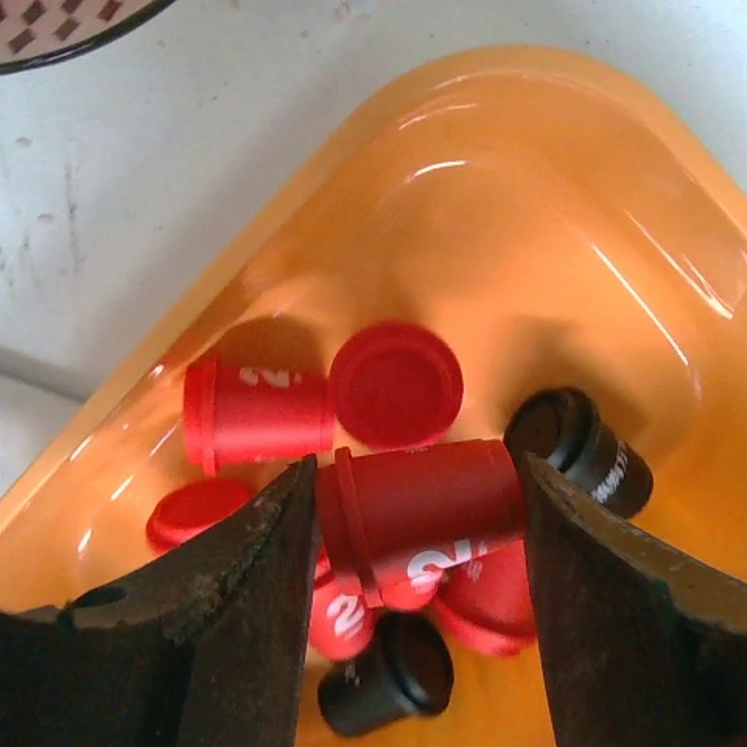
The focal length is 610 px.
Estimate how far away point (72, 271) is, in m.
0.192
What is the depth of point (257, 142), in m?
0.180
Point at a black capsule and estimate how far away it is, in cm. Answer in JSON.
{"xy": [399, 677], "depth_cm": 19.7}
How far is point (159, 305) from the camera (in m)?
0.195
